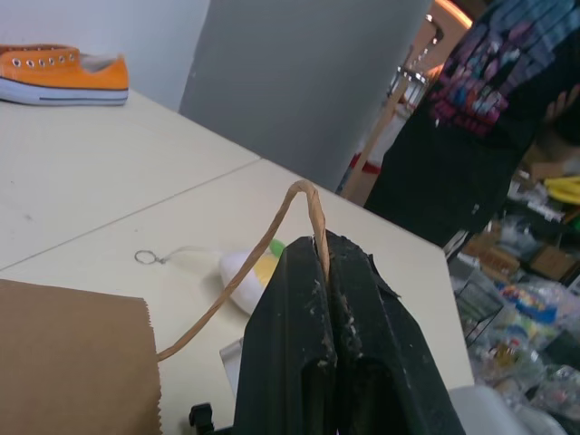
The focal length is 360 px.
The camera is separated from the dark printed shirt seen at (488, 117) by 815 mm.
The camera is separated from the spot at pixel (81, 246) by 290 mm.
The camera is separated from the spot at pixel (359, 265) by 74 mm.
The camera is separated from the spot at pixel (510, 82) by 774 mm.
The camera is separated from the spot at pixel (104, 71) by 567 mm.
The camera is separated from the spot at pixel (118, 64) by 588 mm.
